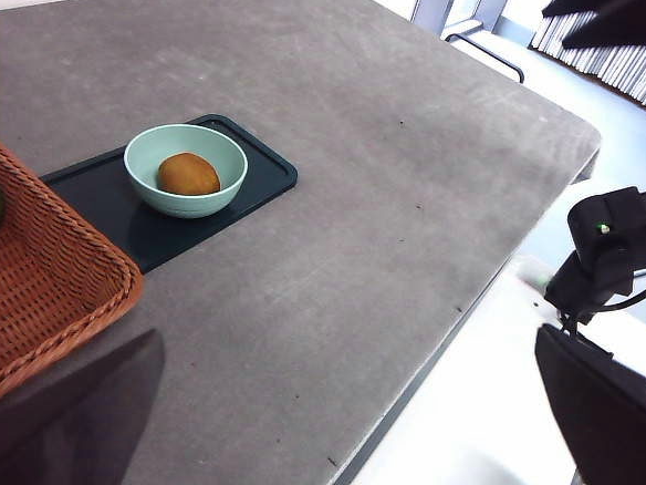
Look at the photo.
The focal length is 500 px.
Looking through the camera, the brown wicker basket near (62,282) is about 44 cm away.
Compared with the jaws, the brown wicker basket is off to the left.
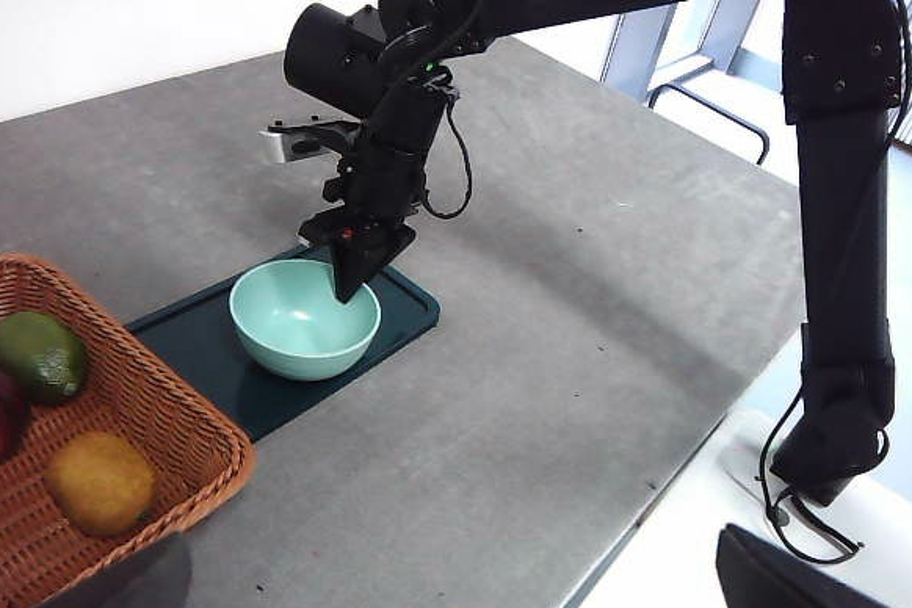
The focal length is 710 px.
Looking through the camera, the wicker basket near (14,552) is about 46 cm away.
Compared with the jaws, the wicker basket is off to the left.
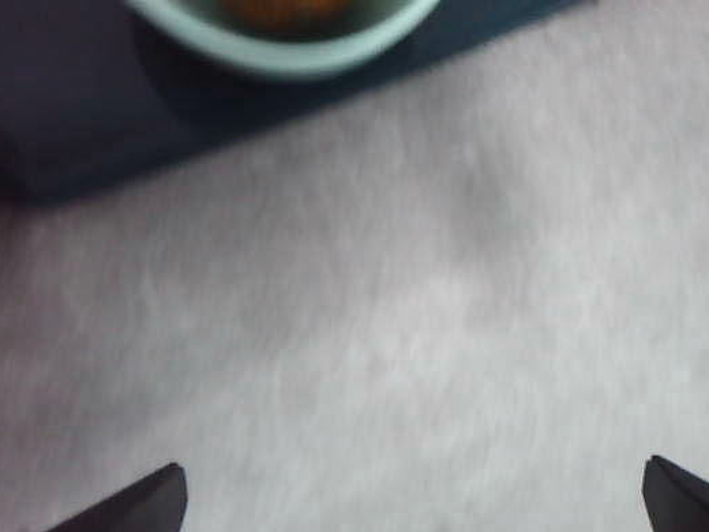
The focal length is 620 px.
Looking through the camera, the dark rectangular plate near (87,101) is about 22 cm away.
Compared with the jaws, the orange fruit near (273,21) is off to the left.
